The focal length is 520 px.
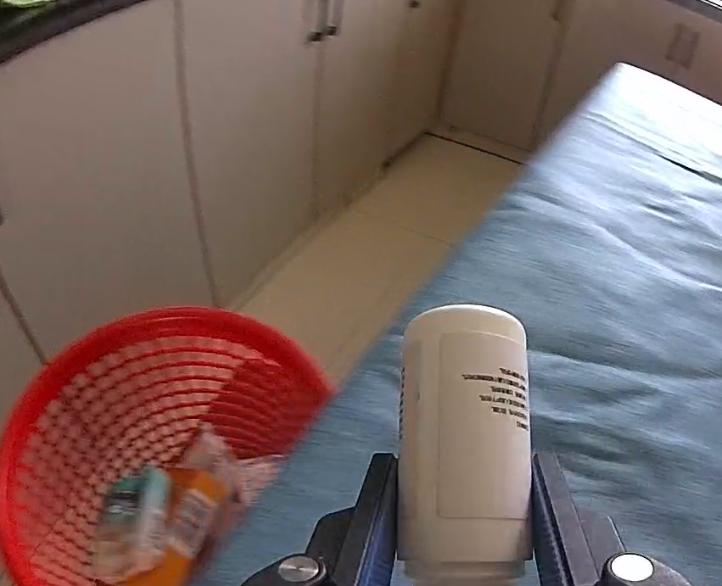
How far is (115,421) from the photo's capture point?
326 mm

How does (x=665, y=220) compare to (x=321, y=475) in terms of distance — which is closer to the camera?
(x=321, y=475)

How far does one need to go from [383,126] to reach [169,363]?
1.288 meters

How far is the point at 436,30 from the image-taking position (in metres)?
1.468

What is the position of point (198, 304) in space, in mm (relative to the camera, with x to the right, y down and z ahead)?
(-340, 20, 1049)

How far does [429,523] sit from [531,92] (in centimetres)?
173.3

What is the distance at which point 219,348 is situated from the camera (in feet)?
1.066

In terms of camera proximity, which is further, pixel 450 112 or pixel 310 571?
pixel 450 112

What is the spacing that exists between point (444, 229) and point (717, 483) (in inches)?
51.84

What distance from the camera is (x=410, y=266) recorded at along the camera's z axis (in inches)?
52.63

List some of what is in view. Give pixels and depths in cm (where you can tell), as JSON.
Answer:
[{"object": "white plastic bottle", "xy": [467, 440], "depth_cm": 9.9}, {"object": "red mesh basket", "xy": [79, 398]}]

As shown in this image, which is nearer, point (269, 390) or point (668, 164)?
point (269, 390)

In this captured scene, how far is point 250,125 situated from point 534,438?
2.997 ft

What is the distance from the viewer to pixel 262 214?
1136 millimetres

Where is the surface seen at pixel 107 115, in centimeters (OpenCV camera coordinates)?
(-37.2, -25.3, 65.6)

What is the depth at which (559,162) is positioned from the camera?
334 millimetres

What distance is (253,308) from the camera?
1.211 meters

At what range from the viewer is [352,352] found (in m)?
1.133
